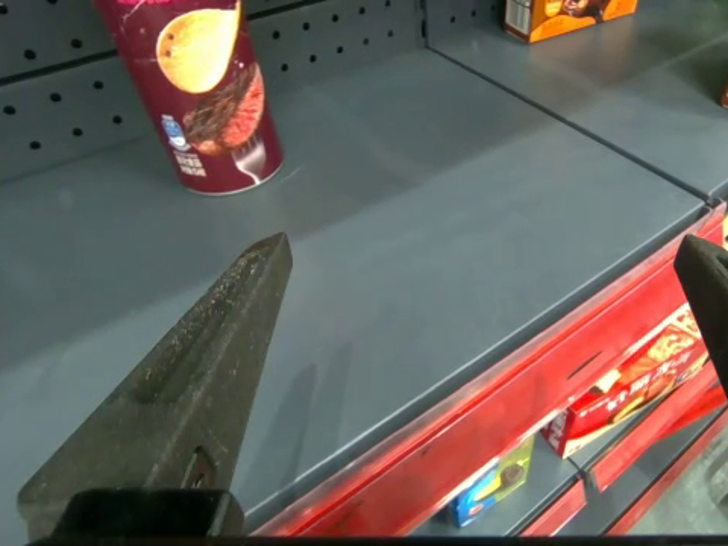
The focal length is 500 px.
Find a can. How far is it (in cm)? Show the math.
Position in the image: (182, 43)
Opposite edges: (146, 107), (253, 56)
Span in pixels = √((253 - 146)² + (107 - 56)²) = 119 px
Physical span ≈ 6.2 cm
Depth = focal length · physical span / span in pixels = 500 · 6.2 / 119 = 26.1 cm
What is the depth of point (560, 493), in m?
0.576
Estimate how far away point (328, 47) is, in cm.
37.1
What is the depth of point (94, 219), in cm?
28.0
